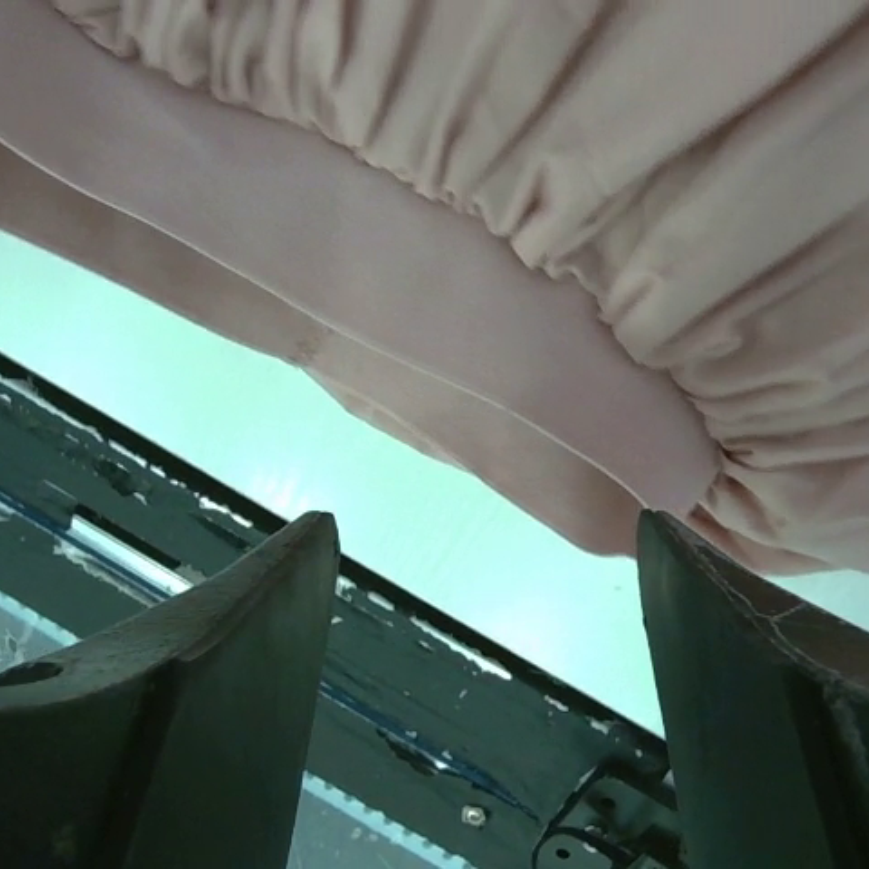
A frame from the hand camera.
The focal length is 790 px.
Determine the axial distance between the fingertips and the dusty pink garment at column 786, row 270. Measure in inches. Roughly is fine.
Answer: 3
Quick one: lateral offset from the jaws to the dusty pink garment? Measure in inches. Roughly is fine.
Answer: 3 right
